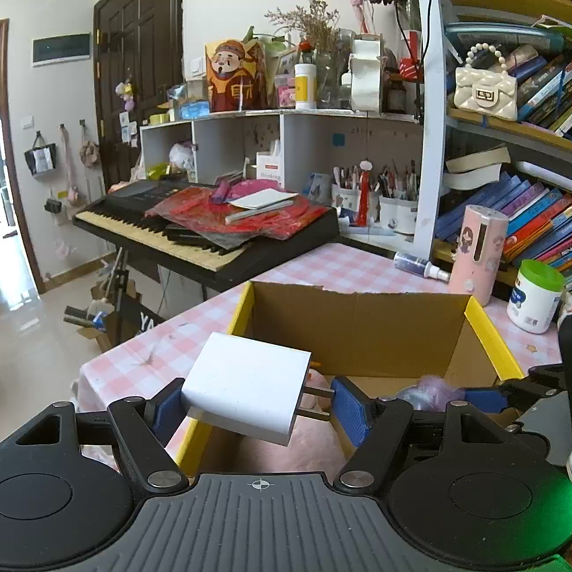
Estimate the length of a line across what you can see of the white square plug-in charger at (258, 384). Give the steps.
Real size ≈ 4.1 cm
Edges: (246, 436), (269, 343)
Size in the image = √((269 - 246)² + (436 - 343)²) = 96 px
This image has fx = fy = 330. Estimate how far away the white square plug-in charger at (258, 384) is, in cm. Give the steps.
Distance = focal length × real size / size in the image = 330 × 4.1 / 96 = 14.1 cm
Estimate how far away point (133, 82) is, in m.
1.496
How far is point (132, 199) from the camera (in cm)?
101.7
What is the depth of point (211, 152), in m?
1.065
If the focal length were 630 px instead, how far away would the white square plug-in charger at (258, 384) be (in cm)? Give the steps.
Distance = focal length × real size / size in the image = 630 × 4.1 / 96 = 26.9 cm
